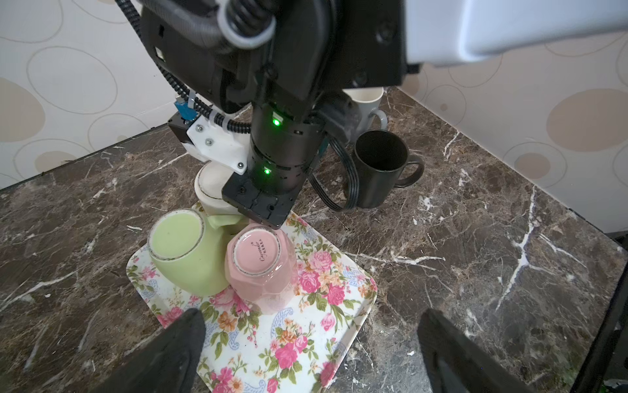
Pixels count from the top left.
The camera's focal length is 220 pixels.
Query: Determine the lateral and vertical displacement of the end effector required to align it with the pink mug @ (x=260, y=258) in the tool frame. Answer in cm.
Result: The sideways and vertical offset from the gripper's axis to the pink mug @ (x=260, y=258) is 5.0 cm left and 6.2 cm down.
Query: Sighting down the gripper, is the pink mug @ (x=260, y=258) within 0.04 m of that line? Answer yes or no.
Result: no
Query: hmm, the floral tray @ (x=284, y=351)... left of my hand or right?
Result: Should be left.
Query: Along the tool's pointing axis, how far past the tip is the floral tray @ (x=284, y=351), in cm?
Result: About 9.9 cm.
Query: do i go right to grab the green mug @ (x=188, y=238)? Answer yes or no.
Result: no
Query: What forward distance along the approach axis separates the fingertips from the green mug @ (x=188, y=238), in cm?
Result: 12.4 cm forward.
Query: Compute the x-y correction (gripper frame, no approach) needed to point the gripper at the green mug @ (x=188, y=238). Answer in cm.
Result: It's 12.8 cm left and 5.3 cm down in the gripper's frame.
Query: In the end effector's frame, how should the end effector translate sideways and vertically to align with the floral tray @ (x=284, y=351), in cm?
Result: Move 3.3 cm left and 19.5 cm down.
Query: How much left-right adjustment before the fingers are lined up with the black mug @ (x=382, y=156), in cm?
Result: For the black mug @ (x=382, y=156): 11.8 cm right.
